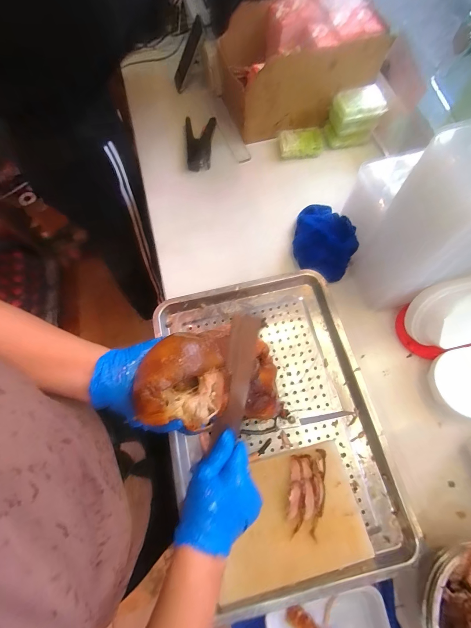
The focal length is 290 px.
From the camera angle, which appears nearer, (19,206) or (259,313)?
(259,313)

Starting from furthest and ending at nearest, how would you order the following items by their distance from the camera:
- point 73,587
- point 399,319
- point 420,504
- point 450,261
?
point 399,319, point 420,504, point 450,261, point 73,587

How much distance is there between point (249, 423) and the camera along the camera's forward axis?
0.488 meters

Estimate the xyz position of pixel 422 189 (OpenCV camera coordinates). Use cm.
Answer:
(23.9, -15.9, 36.5)

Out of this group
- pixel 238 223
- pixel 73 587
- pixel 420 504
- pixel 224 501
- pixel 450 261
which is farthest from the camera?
pixel 238 223

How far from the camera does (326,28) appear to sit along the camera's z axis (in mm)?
594

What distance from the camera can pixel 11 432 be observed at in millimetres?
195

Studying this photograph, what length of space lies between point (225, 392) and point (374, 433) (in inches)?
11.41

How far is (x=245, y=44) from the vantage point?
27.07 inches

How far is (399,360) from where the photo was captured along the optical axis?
21.37 inches

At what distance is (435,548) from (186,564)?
0.396 m

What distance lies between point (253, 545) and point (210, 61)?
101.9 cm

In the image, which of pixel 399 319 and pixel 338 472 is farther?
pixel 399 319

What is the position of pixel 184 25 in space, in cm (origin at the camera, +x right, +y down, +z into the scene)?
(-14.4, -81.6, 80.6)

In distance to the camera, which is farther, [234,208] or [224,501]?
[234,208]

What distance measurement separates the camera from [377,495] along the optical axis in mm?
441

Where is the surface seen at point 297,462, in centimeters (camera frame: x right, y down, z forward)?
(9.5, 23.0, 44.2)

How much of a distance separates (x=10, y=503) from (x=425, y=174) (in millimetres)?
504

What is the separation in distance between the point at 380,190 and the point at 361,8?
42.5 cm

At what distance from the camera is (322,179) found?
0.702m

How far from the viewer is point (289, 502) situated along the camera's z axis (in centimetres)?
42.2

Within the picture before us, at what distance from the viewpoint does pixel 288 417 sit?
0.477m

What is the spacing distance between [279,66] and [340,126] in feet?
0.611
